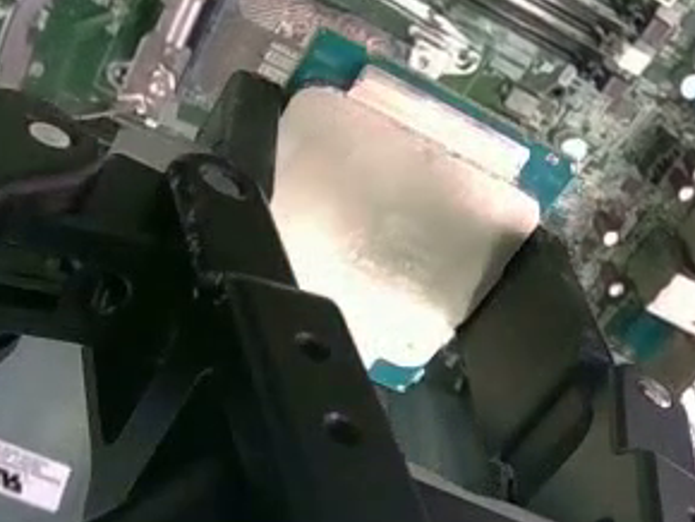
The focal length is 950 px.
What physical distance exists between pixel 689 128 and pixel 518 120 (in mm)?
56

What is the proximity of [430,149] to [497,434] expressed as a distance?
4.2 cm

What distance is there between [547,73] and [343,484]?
0.250m

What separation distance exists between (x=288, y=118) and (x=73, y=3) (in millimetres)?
186

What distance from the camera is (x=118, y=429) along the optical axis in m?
0.101

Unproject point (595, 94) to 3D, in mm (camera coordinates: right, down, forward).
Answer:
(80, -54, 306)

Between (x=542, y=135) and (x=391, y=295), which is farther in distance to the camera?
(x=542, y=135)

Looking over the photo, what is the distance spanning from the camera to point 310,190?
140 mm

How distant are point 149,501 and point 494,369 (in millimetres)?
78

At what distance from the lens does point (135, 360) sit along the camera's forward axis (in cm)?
10.4

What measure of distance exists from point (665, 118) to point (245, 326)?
0.255 metres

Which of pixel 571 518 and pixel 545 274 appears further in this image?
pixel 545 274

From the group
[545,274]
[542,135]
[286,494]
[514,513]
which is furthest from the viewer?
[542,135]

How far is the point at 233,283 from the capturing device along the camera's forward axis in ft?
0.296

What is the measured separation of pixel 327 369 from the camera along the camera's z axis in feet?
0.277

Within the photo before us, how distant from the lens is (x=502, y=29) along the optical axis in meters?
0.294

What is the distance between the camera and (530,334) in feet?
0.454

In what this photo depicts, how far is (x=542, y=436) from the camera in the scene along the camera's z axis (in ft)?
0.417

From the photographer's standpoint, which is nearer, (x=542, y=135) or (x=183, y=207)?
(x=183, y=207)

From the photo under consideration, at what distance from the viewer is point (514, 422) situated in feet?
0.438

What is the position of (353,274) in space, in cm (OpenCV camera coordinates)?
(0.1, 0.2, 14.8)

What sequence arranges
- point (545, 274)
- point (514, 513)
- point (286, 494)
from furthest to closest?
point (545, 274) → point (514, 513) → point (286, 494)

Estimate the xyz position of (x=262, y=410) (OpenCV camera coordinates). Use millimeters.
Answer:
(-7, 12, 77)
